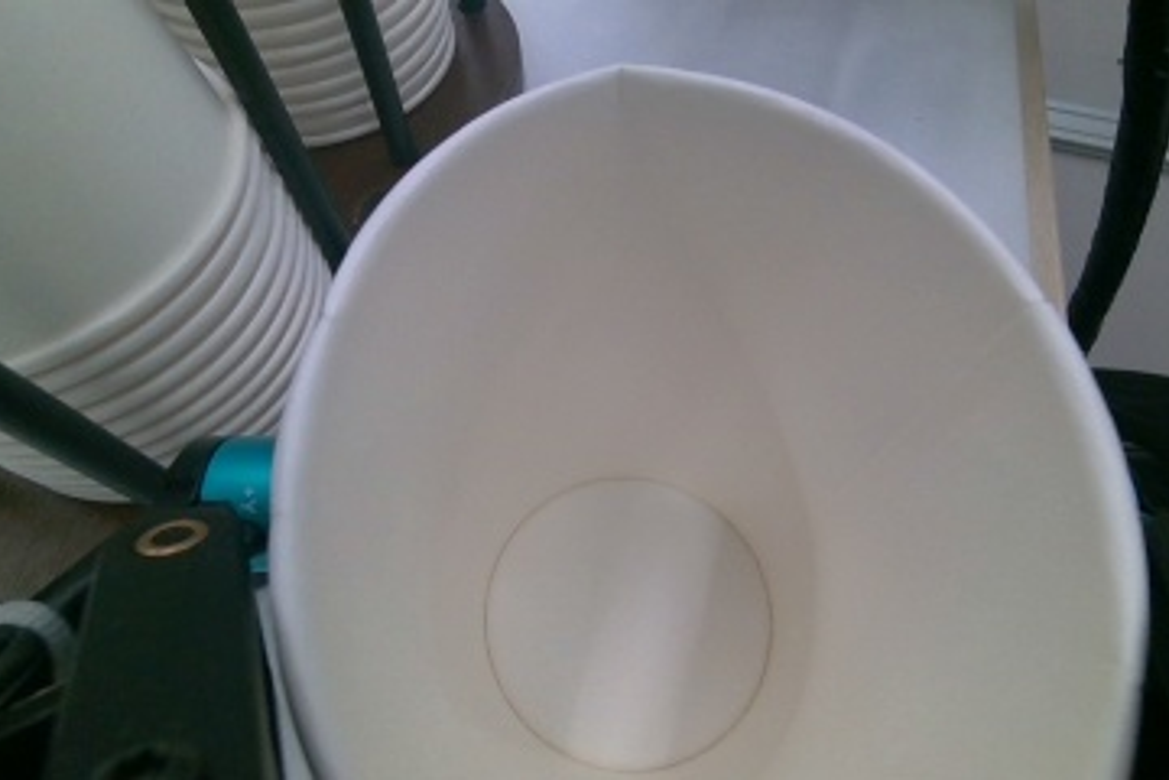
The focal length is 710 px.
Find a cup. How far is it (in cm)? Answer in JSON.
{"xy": [677, 424], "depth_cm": 12.6}
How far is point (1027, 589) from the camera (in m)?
0.072
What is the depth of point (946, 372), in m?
0.083
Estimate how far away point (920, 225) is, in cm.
8.0
